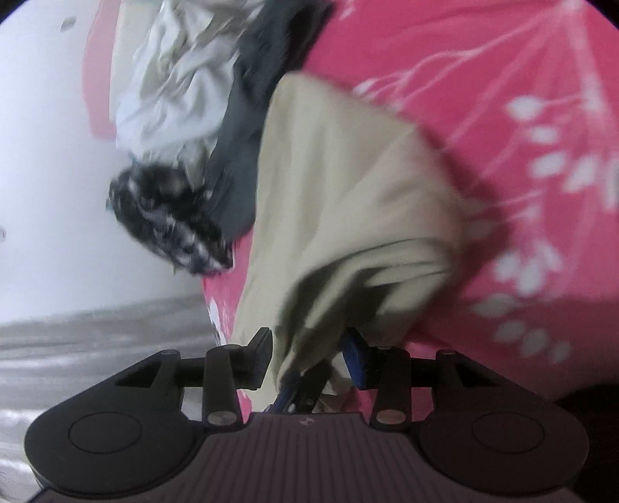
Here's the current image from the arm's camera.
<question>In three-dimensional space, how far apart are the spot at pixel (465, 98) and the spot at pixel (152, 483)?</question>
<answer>16.6cm</answer>
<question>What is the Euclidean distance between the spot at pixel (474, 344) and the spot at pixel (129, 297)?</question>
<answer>165.4cm</answer>
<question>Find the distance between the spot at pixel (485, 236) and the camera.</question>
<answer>11.6cm</answer>
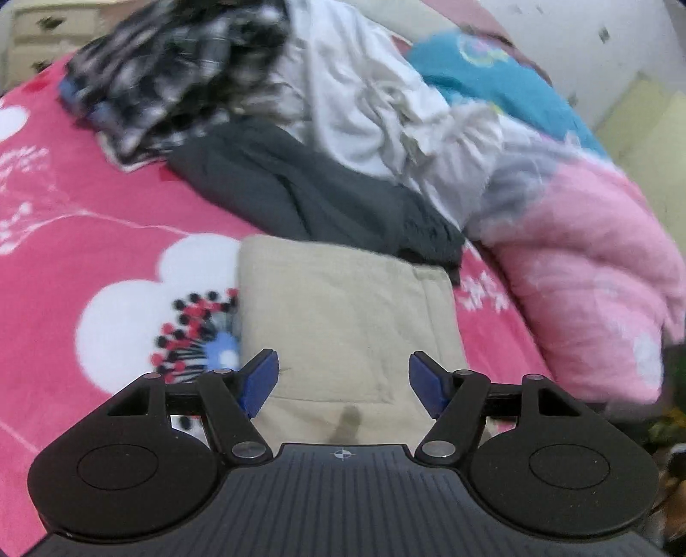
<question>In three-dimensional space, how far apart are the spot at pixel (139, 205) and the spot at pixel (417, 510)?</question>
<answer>29.8cm</answer>
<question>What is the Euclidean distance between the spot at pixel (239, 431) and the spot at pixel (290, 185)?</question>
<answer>24.0cm</answer>
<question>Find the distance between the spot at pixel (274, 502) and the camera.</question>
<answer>4.5cm</answer>
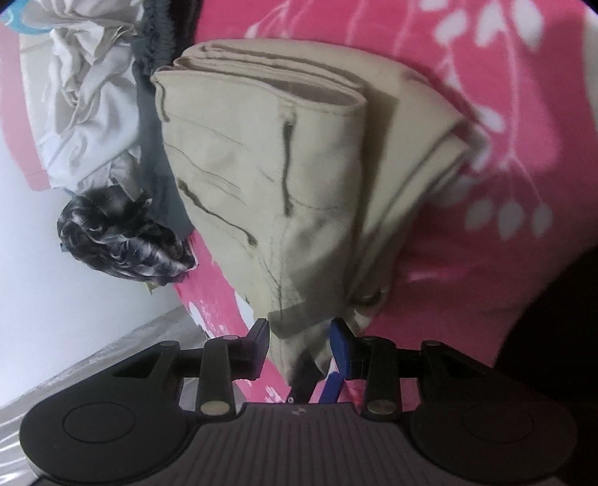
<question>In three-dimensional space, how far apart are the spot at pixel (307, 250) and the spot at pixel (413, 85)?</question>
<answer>7.9cm</answer>
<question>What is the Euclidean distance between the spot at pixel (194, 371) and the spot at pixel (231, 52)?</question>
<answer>16.7cm</answer>
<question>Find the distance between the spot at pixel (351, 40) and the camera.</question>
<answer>10.5cm</answer>
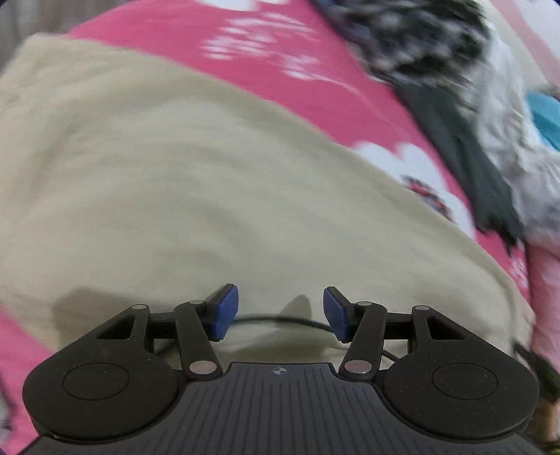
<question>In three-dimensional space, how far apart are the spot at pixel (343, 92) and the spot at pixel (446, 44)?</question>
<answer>24.5cm</answer>
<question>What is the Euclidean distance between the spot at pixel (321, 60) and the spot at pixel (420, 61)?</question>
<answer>20.4cm</answer>
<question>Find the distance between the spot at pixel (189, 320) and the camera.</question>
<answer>8.5cm</answer>
